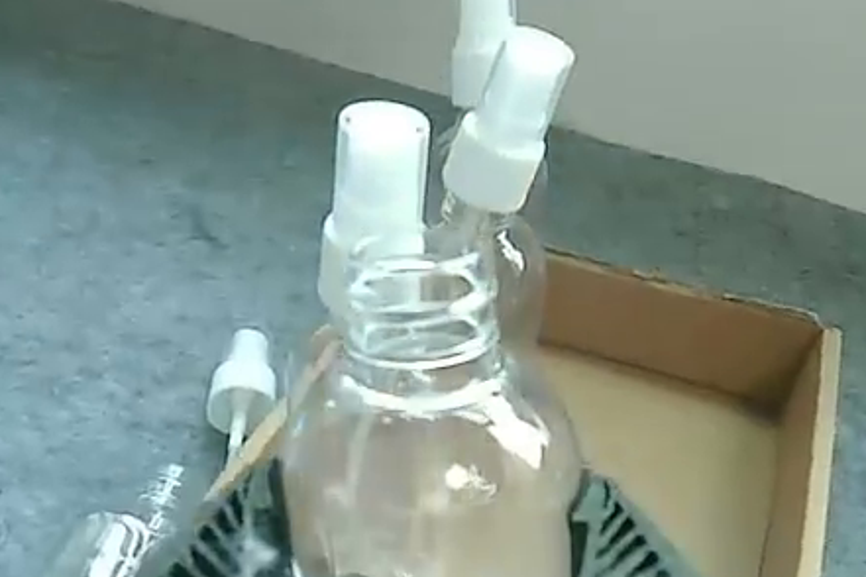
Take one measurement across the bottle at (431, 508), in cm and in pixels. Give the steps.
Physical size ≈ 3.7 cm
Endpoints: (287, 511), (568, 507)
Size in the image = √((568 - 287)² + (511 - 507)²) = 281 px
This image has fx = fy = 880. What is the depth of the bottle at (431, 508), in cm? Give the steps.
Depth = focal length · physical size / size in the image = 880 · 3.7 / 281 = 11.6 cm
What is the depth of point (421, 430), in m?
0.11
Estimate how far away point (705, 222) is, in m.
0.43
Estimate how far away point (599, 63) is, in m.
0.47
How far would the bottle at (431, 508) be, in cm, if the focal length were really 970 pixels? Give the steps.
Depth = focal length · physical size / size in the image = 970 · 3.7 / 281 = 12.8 cm
